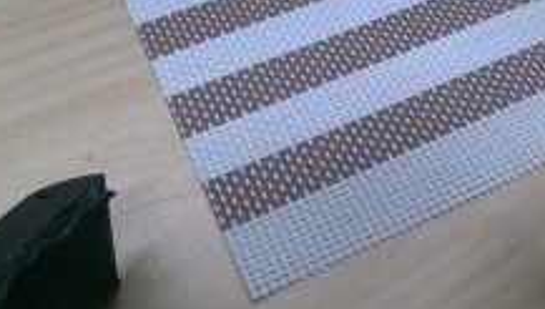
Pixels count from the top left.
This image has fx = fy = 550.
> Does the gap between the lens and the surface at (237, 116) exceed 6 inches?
no
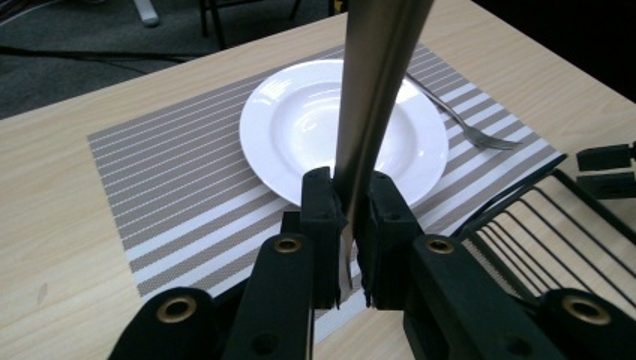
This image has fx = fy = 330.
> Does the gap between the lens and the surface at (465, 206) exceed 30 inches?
no
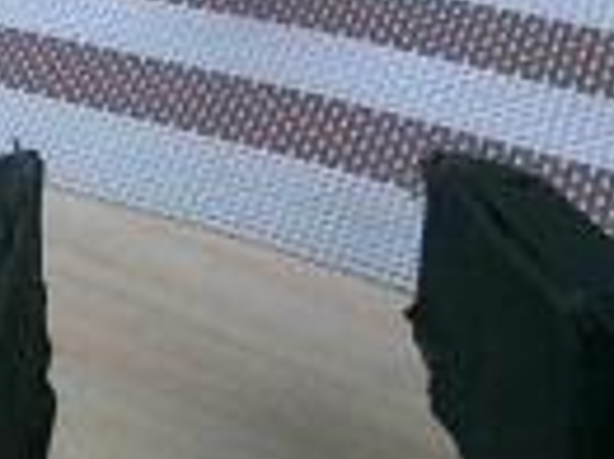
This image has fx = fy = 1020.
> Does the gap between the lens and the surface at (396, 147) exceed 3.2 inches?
yes
